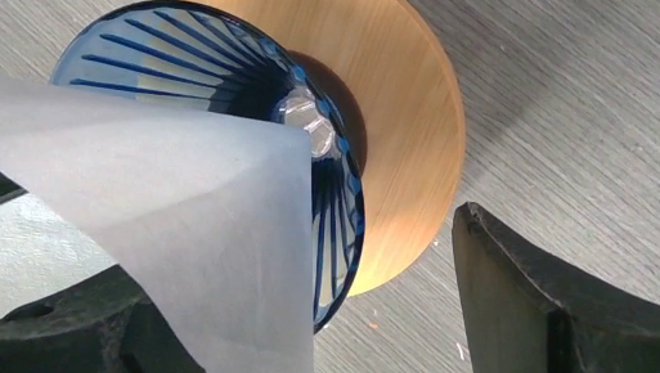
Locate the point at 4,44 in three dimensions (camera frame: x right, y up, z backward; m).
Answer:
(-0.204, 0.090, -0.354)

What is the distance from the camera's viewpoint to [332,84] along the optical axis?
0.18m

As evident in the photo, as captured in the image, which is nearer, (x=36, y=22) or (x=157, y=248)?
(x=157, y=248)

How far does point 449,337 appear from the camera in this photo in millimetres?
298

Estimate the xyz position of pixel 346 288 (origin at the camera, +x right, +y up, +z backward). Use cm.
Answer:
(0.4, -2.5, -13.8)

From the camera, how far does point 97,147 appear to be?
0.333 ft

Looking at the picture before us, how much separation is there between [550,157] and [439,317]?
104mm

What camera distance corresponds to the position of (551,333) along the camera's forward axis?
0.245 ft

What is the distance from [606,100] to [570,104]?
0.01 m

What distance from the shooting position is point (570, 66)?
23.3 cm

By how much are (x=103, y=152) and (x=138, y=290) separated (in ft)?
0.09

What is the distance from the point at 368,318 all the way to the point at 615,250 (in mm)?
134

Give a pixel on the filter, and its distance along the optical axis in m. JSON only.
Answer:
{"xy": [196, 203], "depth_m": 0.102}

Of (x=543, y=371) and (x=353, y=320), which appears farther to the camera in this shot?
(x=353, y=320)

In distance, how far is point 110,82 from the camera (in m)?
0.16

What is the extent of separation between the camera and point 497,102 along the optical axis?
250 mm

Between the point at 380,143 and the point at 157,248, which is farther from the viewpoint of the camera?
the point at 380,143

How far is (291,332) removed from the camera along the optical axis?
0.12 m
